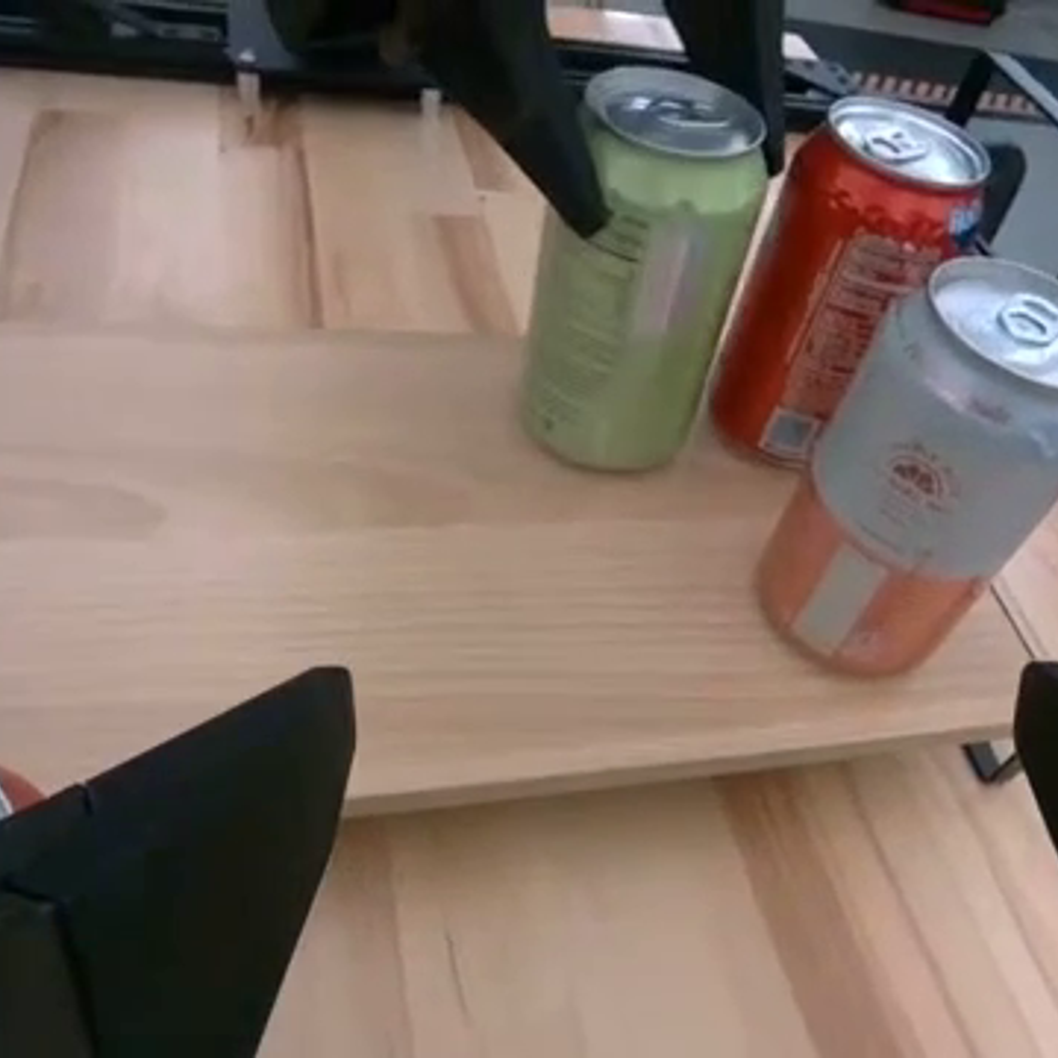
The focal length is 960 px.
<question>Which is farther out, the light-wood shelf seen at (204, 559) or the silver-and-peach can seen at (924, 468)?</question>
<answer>light-wood shelf</answer>
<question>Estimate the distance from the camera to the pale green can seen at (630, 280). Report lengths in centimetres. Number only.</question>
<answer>29.1</answer>
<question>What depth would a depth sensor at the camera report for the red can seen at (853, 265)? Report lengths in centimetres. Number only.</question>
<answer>30.6</answer>
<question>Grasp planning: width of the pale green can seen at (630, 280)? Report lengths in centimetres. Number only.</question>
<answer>6.3</answer>
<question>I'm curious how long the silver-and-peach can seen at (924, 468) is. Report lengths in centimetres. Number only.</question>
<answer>13.4</answer>
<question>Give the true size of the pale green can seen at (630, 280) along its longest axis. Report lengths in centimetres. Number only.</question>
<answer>13.6</answer>
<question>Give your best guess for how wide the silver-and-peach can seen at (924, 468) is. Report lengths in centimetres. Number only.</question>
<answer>6.3</answer>
